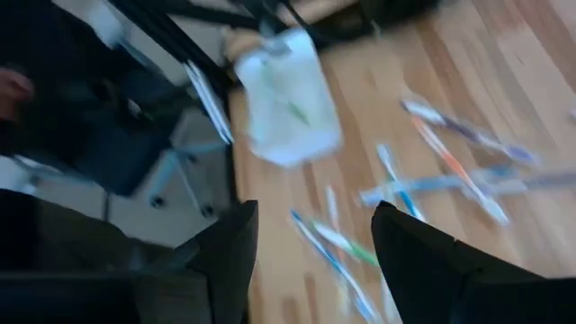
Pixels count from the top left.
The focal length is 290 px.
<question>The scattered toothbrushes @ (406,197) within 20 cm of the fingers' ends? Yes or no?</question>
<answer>No</answer>
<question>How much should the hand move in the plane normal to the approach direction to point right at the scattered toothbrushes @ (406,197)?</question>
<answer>15.1 cm right; 12.8 cm down</answer>
